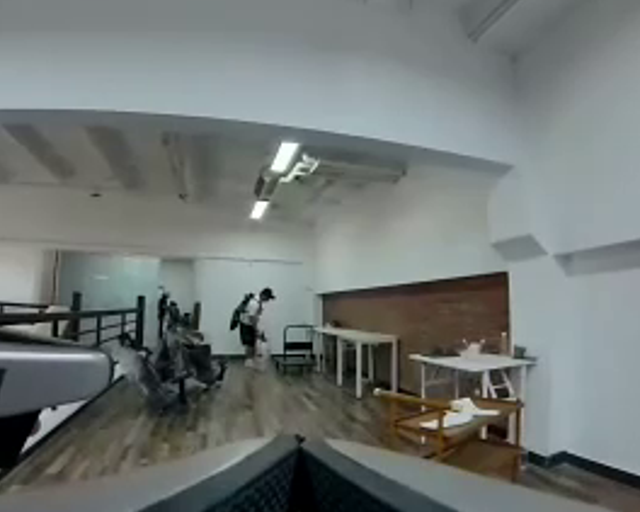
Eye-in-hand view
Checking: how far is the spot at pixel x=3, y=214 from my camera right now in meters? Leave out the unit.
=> 4.81
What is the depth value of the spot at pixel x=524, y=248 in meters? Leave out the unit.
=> 2.43
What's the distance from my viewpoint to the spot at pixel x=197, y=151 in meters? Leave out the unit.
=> 5.15
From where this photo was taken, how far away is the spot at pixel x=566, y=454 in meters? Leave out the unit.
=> 2.12
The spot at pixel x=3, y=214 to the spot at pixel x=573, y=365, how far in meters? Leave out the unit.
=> 7.52
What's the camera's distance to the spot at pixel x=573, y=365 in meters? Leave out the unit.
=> 2.19
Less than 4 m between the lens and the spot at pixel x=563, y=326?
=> yes
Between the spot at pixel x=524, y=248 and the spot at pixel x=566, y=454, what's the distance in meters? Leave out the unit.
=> 1.49
